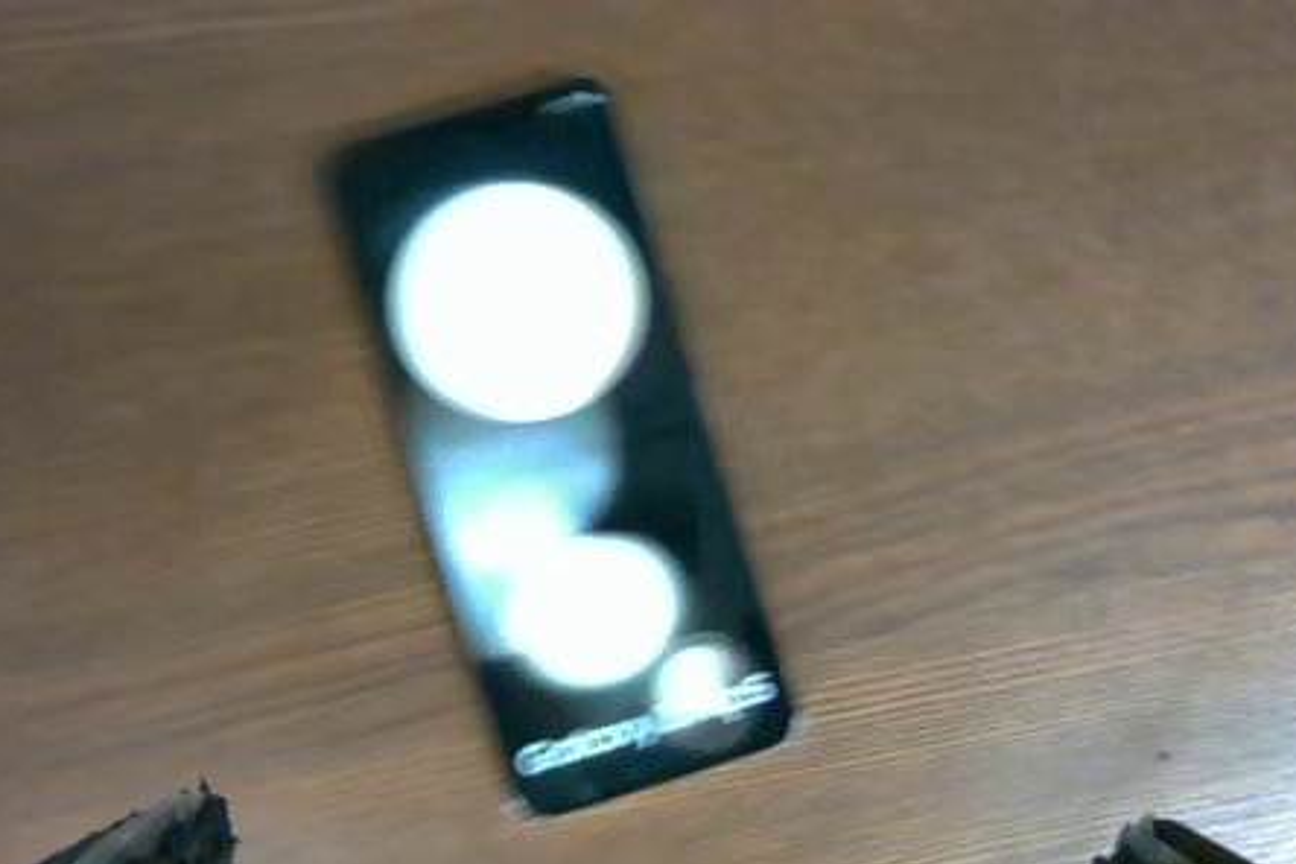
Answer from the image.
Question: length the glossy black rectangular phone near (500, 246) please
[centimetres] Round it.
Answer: 17 centimetres or so.

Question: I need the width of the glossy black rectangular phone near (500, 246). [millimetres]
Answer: 69 millimetres wide.

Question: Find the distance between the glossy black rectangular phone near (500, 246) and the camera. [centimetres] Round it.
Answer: Depth: 23 centimetres.

